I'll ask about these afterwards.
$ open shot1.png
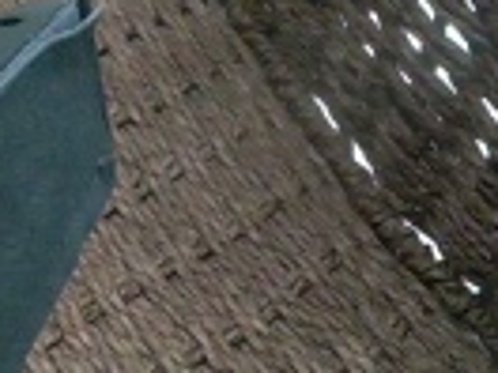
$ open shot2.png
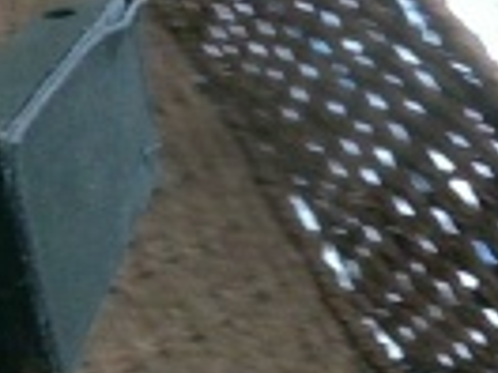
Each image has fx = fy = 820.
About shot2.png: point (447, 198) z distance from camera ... 21.5 centimetres
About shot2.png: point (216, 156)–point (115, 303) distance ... 6.6 centimetres
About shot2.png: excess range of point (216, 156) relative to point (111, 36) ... 19.7 centimetres
